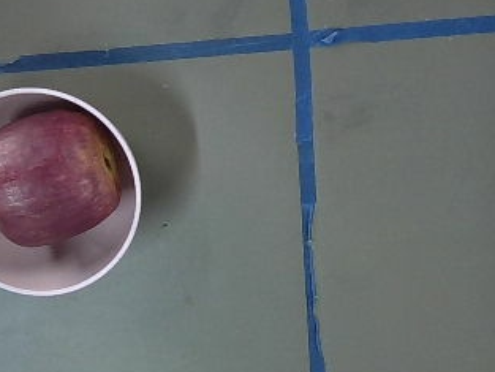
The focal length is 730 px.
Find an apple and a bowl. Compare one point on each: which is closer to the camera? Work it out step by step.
Apple: at (45, 171), depth ≈ 39.7 cm
Bowl: at (45, 271), depth ≈ 44.0 cm
Compare the depths: 39.7 < 44.0
Closer: apple
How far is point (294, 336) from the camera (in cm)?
47.8
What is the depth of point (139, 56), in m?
0.452
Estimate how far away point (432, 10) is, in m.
0.435
